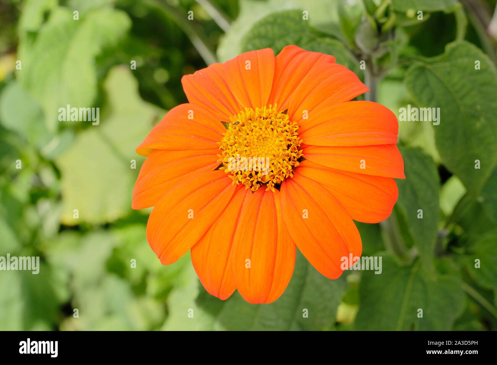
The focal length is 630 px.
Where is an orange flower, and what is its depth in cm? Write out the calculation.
Location: (277, 191)
Edges: (148, 240), (380, 105)
Apparent size = sqrt((380 - 148)^2 + (240 - 105)^2) = 268 px
Physical size: about 7.3 cm
Distance from the camera = focal length * physical size / apparent size = 630 * 7.3 / 268 = 17.2 cm
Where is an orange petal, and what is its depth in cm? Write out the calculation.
Location: (262, 248)
Edges: (262, 188), (262, 302)
Apparent size = 302 - 188 = 114 px
Physical size: about 3.0 cm
Distance from the camera = focal length * physical size / apparent size = 630 * 3.0 / 114 = 16.6 cm
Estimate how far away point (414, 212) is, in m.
0.202
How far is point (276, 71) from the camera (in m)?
0.181
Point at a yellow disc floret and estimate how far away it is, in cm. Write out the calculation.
Location: (260, 148)
Edges: (236, 183), (283, 113)
Apparent size = sqrt((283 - 236)^2 + (183 - 113)^2) = 84 px
Physical size: about 2.3 cm
Distance from the camera = focal length * physical size / apparent size = 630 * 2.3 / 84 = 17.2 cm
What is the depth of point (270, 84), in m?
0.177
